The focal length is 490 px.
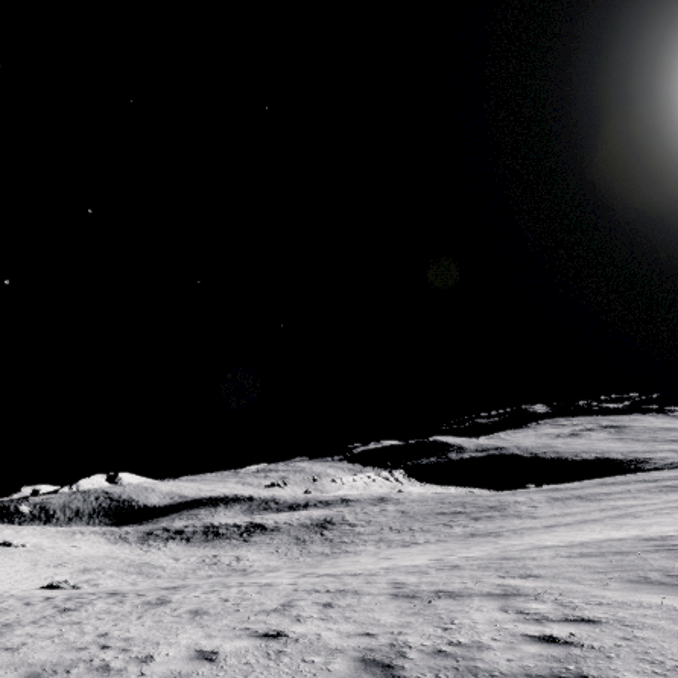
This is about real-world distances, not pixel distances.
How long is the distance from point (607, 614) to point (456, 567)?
273 inches

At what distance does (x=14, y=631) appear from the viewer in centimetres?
927

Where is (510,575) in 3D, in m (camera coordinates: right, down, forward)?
(3.72, 5.12, 10.53)

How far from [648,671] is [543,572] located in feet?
21.3

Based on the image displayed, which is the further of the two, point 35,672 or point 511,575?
point 511,575

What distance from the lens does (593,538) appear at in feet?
54.5

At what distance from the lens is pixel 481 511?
176ft

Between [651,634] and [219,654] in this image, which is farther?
[219,654]

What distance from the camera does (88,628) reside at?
29.3 feet

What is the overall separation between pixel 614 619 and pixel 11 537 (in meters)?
66.4

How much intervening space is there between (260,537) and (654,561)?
49.9m

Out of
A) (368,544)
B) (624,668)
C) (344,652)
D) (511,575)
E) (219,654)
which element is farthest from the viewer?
(368,544)

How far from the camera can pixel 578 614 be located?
21.7 feet

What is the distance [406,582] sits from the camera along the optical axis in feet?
35.7

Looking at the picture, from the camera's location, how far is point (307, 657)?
5.83 m

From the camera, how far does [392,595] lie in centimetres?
952

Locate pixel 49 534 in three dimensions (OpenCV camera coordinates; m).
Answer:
(-35.82, 24.38, 62.74)

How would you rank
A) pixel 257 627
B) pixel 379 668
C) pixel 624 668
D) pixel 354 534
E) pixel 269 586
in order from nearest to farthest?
pixel 624 668
pixel 379 668
pixel 257 627
pixel 269 586
pixel 354 534

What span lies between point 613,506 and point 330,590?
136 ft

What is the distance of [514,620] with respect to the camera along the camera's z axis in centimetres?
654

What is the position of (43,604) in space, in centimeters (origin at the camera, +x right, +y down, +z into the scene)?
(-766, 693, 1321)

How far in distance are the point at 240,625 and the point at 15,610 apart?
25.9ft

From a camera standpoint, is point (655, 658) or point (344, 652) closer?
point (655, 658)
